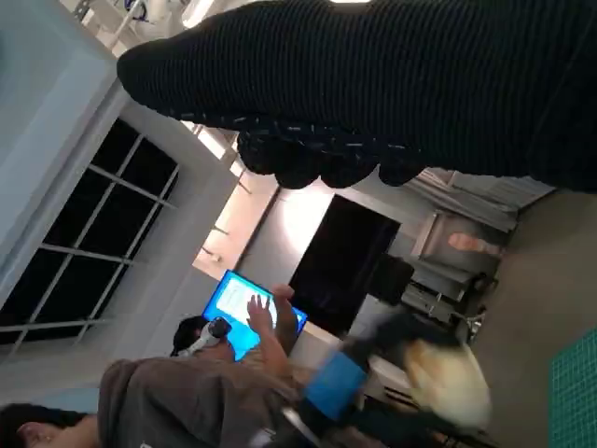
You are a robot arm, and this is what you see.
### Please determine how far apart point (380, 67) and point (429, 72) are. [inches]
0.3

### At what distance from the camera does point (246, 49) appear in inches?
2.8

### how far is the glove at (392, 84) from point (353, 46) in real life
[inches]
0.4

